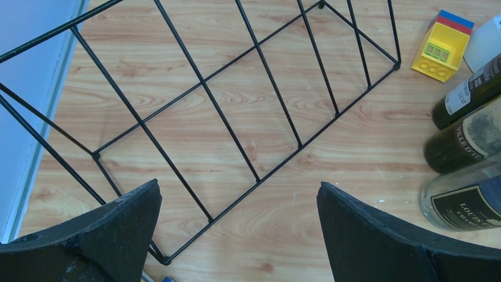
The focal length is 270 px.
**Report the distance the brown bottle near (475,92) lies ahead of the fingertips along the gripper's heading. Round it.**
Looks like 22 cm.

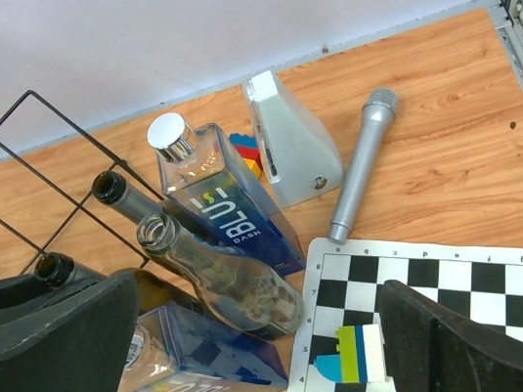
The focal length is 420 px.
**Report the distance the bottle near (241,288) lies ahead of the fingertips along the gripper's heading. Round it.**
Looks like 14 cm.

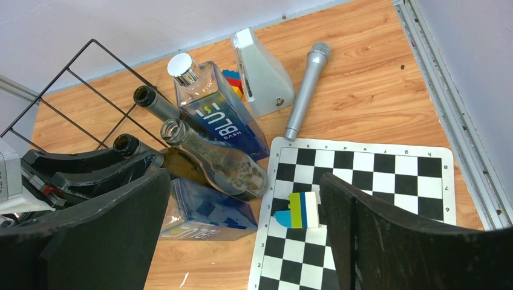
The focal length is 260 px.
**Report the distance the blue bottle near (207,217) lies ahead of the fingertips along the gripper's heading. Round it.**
Looks like 6 cm.

